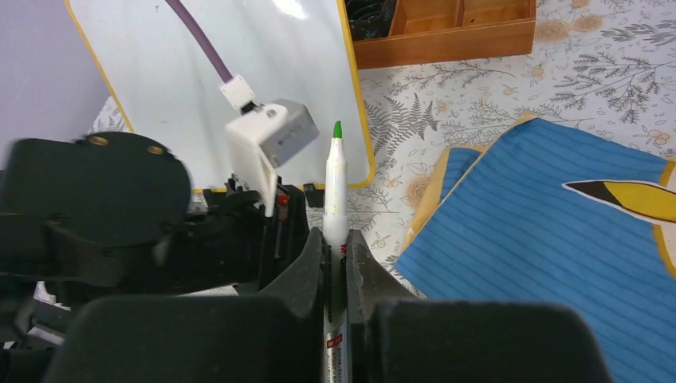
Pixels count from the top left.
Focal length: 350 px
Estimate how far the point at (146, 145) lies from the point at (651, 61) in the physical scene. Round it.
My estimate is 49 centimeters.
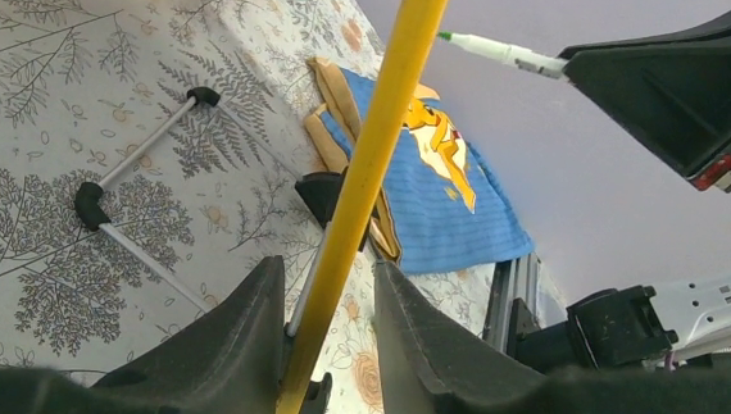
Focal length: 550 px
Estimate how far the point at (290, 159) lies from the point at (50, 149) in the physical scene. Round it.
My estimate is 20 centimeters.
